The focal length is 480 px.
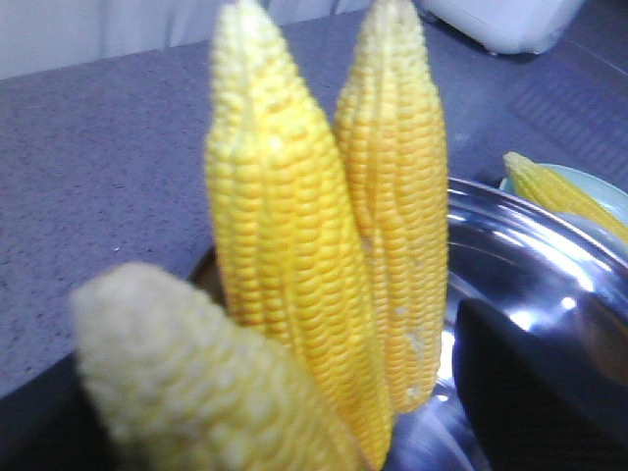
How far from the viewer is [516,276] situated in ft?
0.816

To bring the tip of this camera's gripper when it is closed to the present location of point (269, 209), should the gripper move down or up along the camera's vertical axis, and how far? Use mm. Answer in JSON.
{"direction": "up", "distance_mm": 31}

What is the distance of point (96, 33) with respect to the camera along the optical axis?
437 mm

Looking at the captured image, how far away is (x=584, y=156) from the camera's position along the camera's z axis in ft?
1.923

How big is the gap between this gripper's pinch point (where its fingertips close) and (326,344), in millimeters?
34

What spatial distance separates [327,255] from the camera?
144mm

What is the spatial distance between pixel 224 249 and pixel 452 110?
1.616 feet

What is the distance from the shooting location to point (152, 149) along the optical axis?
39.7cm

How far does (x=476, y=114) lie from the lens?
58.6 centimetres

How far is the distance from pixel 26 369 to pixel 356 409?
190 millimetres

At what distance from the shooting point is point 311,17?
642 mm

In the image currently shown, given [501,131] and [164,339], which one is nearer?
[164,339]

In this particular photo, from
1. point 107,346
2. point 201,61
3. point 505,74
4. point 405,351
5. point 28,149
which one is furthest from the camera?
point 505,74

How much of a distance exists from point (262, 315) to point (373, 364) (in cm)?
5.1

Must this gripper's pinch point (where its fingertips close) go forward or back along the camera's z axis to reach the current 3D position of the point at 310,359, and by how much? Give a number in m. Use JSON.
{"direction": "forward", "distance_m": 0.031}

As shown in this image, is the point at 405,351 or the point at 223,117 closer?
the point at 223,117

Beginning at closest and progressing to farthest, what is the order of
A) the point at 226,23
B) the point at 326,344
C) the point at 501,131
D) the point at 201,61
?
1. the point at 226,23
2. the point at 326,344
3. the point at 201,61
4. the point at 501,131

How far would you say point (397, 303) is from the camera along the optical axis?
7.56 inches

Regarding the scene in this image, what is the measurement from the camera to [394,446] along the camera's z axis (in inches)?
10.08

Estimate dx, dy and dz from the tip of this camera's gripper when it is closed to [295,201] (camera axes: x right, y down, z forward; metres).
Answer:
(-0.003, -0.033, 0.014)

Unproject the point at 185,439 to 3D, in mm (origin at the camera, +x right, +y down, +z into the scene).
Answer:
(-19, 36, 77)

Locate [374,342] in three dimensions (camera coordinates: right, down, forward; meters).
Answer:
(0.024, 0.046, 0.174)

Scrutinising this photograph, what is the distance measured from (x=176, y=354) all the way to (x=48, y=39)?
42.1cm

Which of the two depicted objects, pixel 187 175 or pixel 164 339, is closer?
pixel 164 339

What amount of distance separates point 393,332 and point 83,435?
0.452 feet

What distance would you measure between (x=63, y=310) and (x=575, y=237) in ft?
0.923

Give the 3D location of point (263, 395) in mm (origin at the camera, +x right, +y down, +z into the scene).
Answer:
(-7, 32, 86)
